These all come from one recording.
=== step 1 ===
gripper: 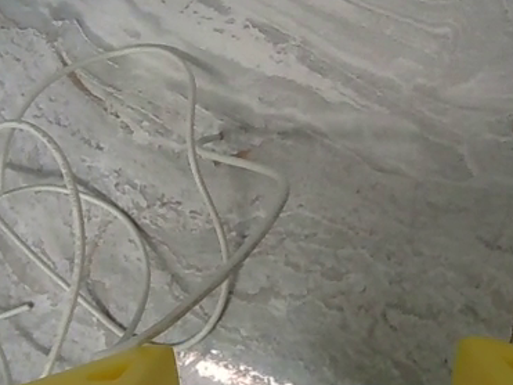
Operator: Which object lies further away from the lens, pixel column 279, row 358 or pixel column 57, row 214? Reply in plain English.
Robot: The more distant is pixel column 57, row 214.
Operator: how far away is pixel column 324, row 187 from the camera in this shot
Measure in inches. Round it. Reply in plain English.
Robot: The camera is 5 in from pixel column 324, row 187.
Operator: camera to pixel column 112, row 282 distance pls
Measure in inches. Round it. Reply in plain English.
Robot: Roughly 6 in.
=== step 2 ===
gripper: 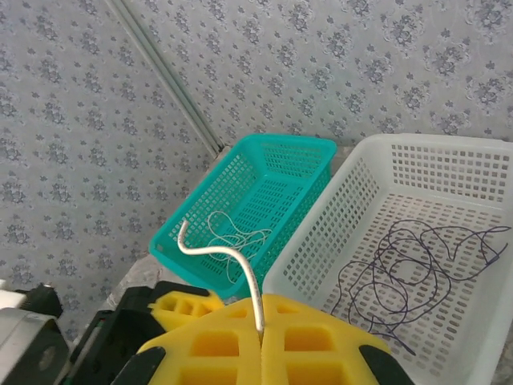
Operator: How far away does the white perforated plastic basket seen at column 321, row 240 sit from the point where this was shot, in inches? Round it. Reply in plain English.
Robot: Estimated at 19 in.
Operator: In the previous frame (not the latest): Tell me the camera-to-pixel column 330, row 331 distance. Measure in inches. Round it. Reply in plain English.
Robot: It's about 5 in away.
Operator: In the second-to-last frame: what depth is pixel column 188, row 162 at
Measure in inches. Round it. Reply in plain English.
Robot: About 6 in from the camera.
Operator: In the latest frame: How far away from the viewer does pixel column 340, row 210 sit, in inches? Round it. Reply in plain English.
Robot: Estimated at 20 in.
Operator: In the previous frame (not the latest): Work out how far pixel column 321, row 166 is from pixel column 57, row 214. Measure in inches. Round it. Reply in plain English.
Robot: They're about 3 in apart.
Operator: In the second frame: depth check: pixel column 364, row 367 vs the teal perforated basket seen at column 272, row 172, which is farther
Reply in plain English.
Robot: Farther: the teal perforated basket seen at column 272, row 172
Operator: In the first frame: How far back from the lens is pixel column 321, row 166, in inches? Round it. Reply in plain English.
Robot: Roughly 5 in.
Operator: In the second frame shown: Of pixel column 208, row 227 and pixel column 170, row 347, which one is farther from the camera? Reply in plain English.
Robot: Pixel column 208, row 227 is the more distant one.
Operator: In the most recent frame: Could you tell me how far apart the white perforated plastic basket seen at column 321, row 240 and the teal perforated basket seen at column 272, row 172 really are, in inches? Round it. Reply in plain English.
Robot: About 12 in.
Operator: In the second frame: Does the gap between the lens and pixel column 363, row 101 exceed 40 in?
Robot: No.
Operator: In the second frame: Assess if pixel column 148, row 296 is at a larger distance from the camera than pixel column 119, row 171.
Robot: No.
